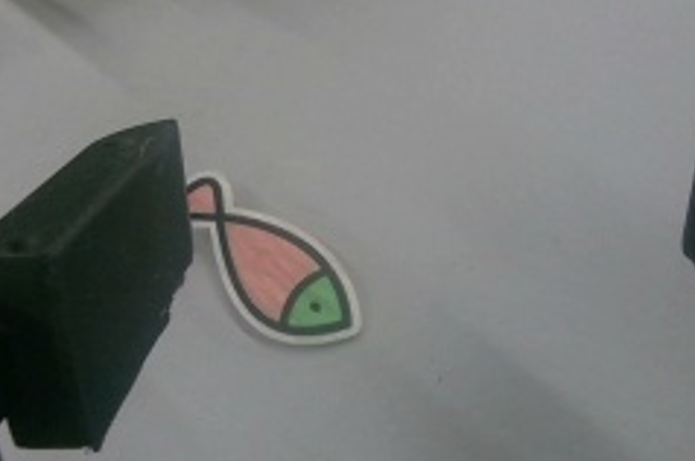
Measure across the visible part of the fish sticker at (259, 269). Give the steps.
Real span ≈ 2.3 cm
Opposite edges: (232, 297), (298, 231)
Span in the image = √((298 - 232)² + (297 - 231)²) = 93 px
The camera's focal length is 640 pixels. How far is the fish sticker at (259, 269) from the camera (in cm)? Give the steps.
Distance from the camera = focal length · real span / span in the image = 640 · 2.3 / 93 = 15.8 cm
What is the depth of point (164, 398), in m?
0.133
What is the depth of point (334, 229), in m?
0.164
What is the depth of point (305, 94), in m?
0.200
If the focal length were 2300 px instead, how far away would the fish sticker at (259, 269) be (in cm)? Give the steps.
Distance from the camera = focal length · real span / span in the image = 2300 · 2.3 / 93 = 56.9 cm
